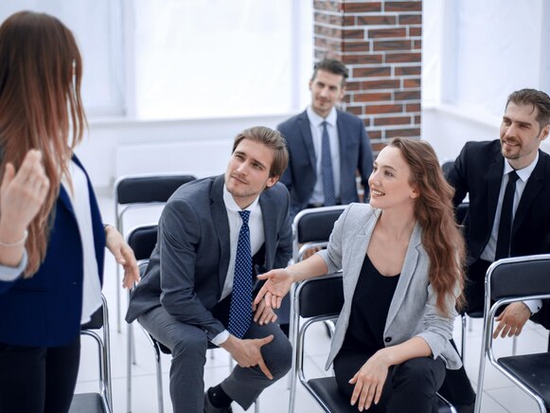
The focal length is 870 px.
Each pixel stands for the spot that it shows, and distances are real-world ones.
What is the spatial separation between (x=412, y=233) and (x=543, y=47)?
3.78m

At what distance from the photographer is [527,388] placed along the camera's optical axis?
107 inches

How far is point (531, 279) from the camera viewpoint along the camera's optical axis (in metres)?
2.89

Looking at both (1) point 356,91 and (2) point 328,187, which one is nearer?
(2) point 328,187

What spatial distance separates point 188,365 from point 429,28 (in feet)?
17.5

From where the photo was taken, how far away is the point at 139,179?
394 cm

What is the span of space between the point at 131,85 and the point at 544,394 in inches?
193

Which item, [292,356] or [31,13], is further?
[292,356]

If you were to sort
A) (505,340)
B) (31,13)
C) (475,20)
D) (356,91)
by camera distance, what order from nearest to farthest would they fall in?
(31,13) < (505,340) < (356,91) < (475,20)

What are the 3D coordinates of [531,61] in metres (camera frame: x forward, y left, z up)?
(6.24, -1.84, 1.04)

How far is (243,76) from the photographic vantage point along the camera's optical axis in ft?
23.8

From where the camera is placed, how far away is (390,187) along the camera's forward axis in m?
2.72

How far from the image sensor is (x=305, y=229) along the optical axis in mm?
3605

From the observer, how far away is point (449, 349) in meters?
2.68

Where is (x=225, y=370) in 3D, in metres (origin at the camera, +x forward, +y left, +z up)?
(3.79, 0.21, -0.72)

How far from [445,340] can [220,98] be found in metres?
4.85

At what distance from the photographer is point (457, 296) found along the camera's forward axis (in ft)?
8.84

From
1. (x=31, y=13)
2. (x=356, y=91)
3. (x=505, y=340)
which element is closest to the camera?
(x=31, y=13)

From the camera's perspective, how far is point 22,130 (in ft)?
5.96

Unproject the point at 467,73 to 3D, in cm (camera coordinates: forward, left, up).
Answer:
(729, -161, 112)

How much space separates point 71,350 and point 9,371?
0.15 meters

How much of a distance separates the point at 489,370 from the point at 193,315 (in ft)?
5.21

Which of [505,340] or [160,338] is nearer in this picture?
[160,338]
